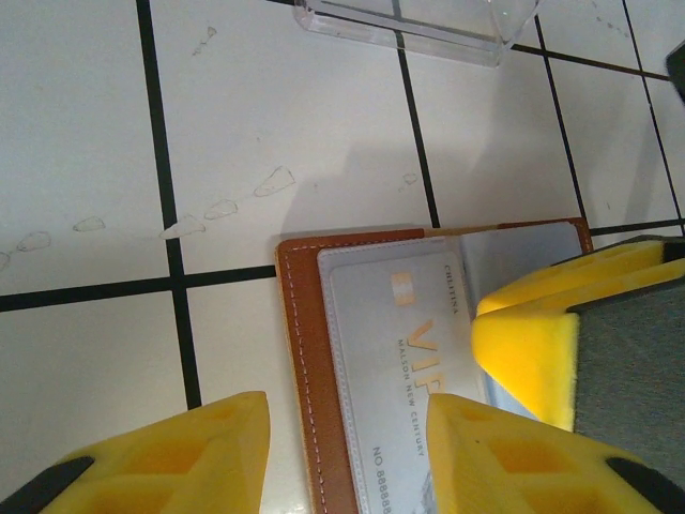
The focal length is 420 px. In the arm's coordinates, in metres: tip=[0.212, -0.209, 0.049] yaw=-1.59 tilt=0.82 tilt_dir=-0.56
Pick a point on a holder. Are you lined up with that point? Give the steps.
Holder: pixel (303, 364)
Going straight down, the gripper lands at: (279, 397)
Error right in the picture ≈ 0.006 m
Error up in the picture ≈ 0.010 m
Picture right, in the arm's axes = (cos(yaw), sin(yaw)) = (cos(-1.59), sin(-1.59)) = (-0.019, -1.000)
Picture up, in the arm's axes = (-sin(yaw), cos(yaw)) = (1.000, -0.019)
Move = error right × picture right + error up × picture up = 0.006 × (-0.019, -1.000) + 0.010 × (1.000, -0.019) = (0.010, -0.006) m
Target = tip + move = (0.212, -0.209) + (0.010, -0.006) = (0.222, -0.215) m
Length of the move = √(0.010² + (-0.006)²) = 0.012 m
Lined up (within 0.02 m)? 0.012 < 0.02, so yes
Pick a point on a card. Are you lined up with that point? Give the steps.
Card: pixel (391, 353)
Going straight down, the gripper lands at: (279, 397)
Error right in the picture ≈ 0.037 m
Error up in the picture ≈ 0.013 m
Picture right, in the arm's axes = (cos(yaw), sin(yaw)) = (cos(-1.59), sin(-1.59)) = (-0.019, -1.000)
Picture up, in the arm's axes = (-sin(yaw), cos(yaw)) = (1.000, -0.019)
Move = error right × picture right + error up × picture up = 0.037 × (-0.019, -1.000) + 0.013 × (1.000, -0.019) = (0.012, -0.037) m
Target = tip + move = (0.212, -0.209) + (0.012, -0.037) = (0.224, -0.246) m
Length of the move = √(0.012² + (-0.037)²) = 0.039 m
Lined up (within 0.02 m)? 0.039 ≥ 0.02, so no
